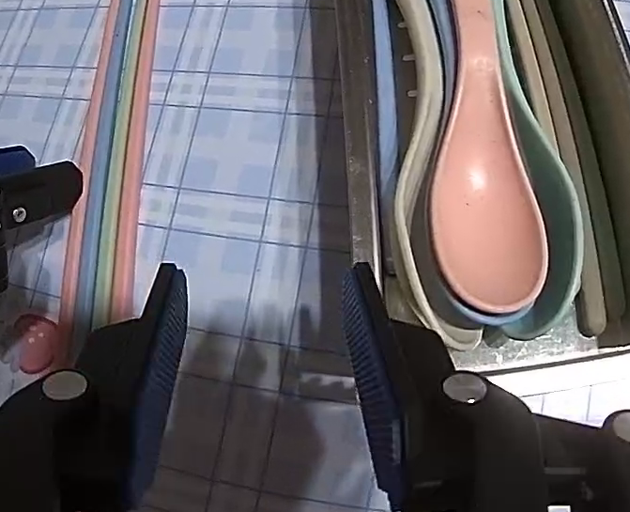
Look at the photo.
From the lens, the surface at <318, 363> is about 19cm away.
From the lens, the surface at <393, 38> is about 21cm away.
From the lens, the surface at <61, 192> is about 19cm away.
